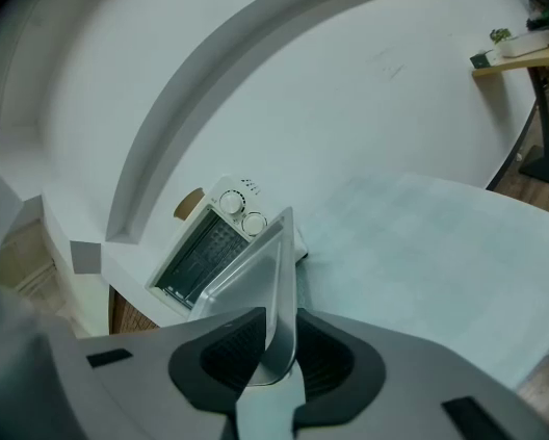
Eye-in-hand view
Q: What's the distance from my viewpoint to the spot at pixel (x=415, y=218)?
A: around 20.2 cm
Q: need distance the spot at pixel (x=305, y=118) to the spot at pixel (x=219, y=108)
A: around 34.3 cm
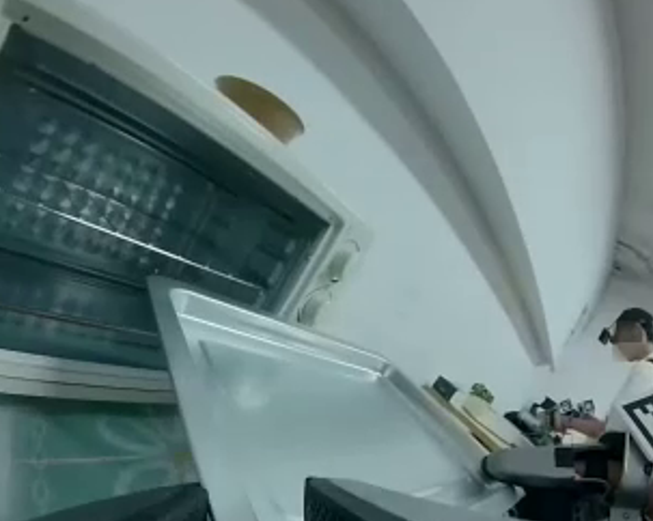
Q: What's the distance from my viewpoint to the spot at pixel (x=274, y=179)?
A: around 28.0 cm
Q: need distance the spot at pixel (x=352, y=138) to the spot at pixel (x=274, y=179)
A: around 56.2 cm
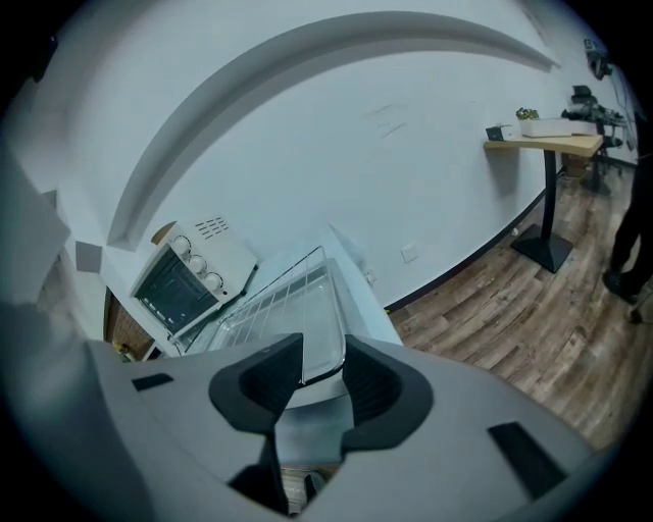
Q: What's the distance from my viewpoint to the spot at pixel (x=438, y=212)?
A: around 65.5 cm
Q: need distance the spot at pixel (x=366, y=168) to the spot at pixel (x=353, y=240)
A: around 31.4 cm
